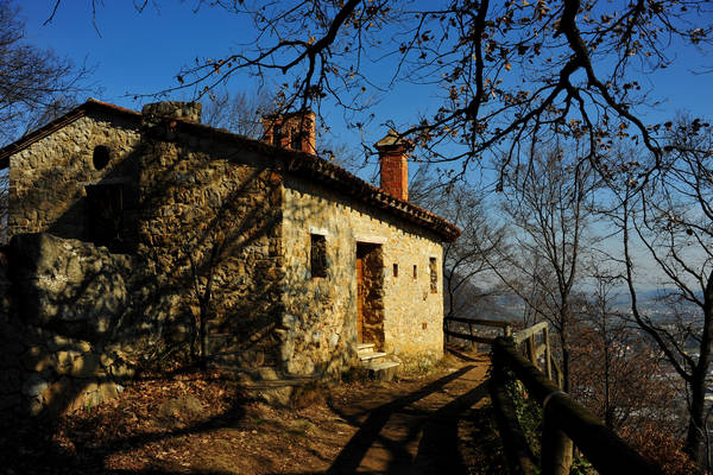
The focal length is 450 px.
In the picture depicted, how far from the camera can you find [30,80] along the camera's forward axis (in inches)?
339

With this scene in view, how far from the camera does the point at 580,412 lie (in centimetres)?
205

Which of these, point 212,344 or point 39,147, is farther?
point 39,147

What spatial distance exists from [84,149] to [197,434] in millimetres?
6510

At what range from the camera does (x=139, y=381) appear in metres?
6.57

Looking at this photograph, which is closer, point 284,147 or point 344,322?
point 284,147

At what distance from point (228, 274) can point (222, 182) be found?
158 cm

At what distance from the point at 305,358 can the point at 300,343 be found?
0.96 feet

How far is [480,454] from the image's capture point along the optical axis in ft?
14.8

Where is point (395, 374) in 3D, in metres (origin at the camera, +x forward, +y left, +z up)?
(9.73, -0.83, -2.95)

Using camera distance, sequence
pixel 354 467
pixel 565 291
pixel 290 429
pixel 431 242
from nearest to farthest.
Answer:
pixel 354 467 < pixel 290 429 < pixel 431 242 < pixel 565 291

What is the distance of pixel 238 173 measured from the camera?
7.65m

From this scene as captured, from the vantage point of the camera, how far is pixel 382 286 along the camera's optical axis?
10.3 meters

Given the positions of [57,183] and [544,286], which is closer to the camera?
[57,183]

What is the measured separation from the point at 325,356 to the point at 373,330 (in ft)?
7.82

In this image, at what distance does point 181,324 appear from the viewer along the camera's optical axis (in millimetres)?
7562

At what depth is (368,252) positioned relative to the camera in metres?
10.6

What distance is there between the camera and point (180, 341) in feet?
24.6

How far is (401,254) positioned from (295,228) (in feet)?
14.5

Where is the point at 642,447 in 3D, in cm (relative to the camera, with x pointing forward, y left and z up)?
(1340, -845, -620)

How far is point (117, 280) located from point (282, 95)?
388cm

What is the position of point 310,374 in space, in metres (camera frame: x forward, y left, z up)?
(7.73, 0.78, -2.34)

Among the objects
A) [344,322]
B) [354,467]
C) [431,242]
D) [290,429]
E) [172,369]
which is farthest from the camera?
[431,242]
